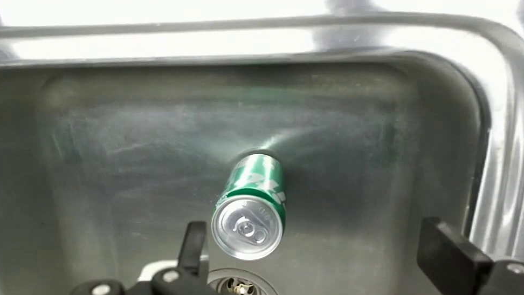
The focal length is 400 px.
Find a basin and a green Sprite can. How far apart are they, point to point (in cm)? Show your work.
Basin: pixel (97, 149), depth ≈ 38.9 cm
Green Sprite can: pixel (248, 217), depth ≈ 28.9 cm
Difference in the image plane ≈ 15.8 cm
Depth difference = 38.9 - 28.9 = 10.0 cm
Straight-line distance = √(difference in the image plane² + depth difference²) = √(15.8² + 10.0²) = 18.7 cm
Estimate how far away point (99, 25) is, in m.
0.25
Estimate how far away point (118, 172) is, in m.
0.40
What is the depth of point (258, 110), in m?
0.36
